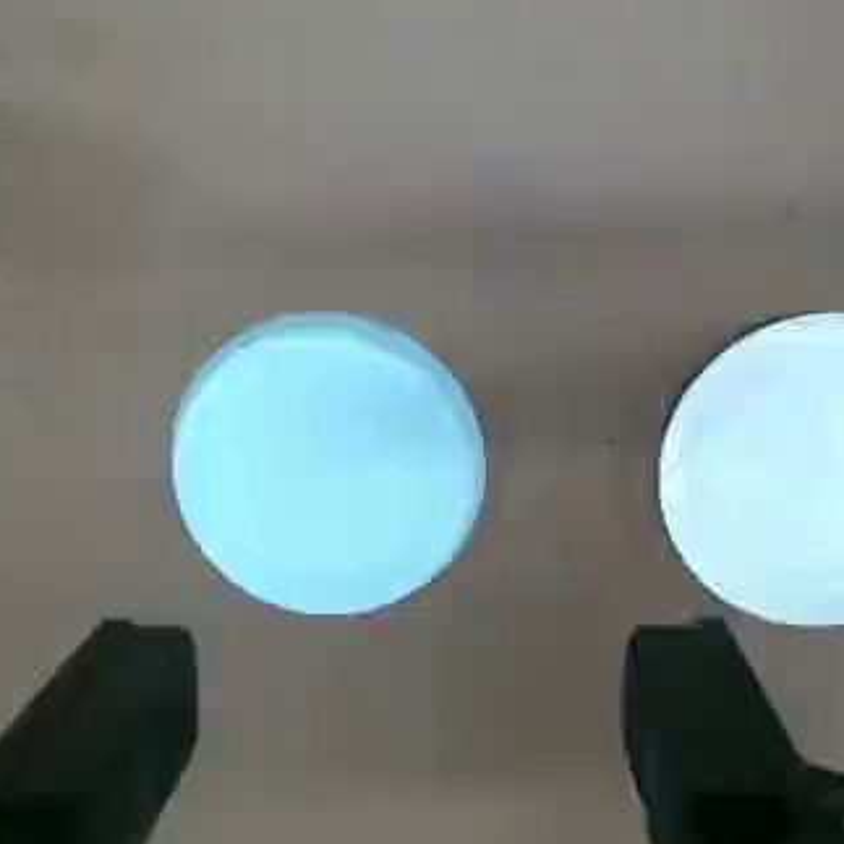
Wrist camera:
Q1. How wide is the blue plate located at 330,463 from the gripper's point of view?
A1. 17.2 centimetres

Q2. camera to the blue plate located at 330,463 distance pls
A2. 54.5 centimetres

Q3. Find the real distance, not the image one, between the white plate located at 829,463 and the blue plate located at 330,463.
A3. 28.0 centimetres

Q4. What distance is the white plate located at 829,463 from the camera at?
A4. 57.2 centimetres

